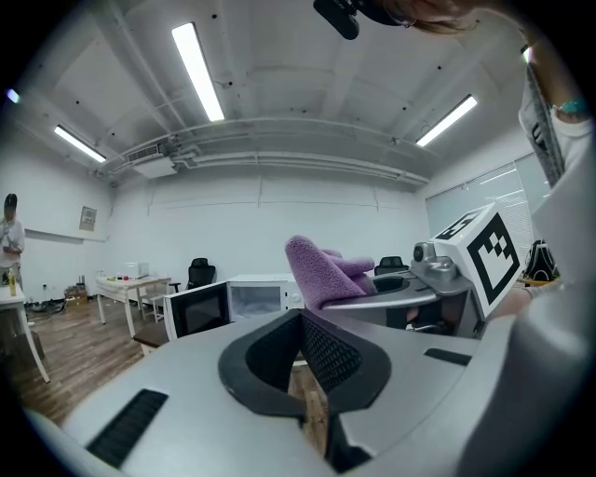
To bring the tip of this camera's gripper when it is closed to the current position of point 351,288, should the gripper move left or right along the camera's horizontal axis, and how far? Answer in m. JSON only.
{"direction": "right", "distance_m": 0.042}

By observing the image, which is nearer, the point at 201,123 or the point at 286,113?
the point at 201,123

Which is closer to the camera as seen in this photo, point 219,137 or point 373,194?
point 219,137

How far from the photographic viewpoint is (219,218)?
7.933 feet

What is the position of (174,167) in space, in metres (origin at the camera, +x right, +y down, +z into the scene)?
(-2.449, -1.469, 2.084)

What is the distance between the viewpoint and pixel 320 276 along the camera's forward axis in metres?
0.124

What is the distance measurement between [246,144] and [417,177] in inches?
145.22

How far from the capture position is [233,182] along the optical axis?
253.8 cm

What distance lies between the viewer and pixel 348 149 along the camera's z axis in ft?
8.402

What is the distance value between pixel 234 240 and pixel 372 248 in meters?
2.662

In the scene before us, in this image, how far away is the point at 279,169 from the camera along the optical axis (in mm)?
2678

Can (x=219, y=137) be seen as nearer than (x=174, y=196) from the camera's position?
Yes

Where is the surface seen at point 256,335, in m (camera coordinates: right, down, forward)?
(-0.022, 0.051, 0.066)

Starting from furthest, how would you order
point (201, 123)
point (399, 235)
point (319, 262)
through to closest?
point (399, 235) → point (201, 123) → point (319, 262)

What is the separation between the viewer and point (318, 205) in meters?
2.665

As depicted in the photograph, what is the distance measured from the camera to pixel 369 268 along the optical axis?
14.3cm

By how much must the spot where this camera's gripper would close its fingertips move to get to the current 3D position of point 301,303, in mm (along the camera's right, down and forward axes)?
(9, 263, 570)

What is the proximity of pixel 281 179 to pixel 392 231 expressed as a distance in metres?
2.625

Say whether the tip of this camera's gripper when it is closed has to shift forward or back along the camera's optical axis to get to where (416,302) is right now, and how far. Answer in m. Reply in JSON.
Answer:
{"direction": "back", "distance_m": 0.023}

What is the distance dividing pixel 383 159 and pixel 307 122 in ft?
6.082

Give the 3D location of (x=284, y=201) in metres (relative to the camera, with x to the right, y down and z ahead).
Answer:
(-0.253, -0.742, 2.599)

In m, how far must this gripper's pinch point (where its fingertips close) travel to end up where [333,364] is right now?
0.051

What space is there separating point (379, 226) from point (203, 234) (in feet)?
11.566

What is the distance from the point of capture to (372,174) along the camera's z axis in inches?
99.84

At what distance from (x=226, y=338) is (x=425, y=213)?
13.918 ft

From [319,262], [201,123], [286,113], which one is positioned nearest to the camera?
[319,262]

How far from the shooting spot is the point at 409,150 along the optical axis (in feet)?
8.003
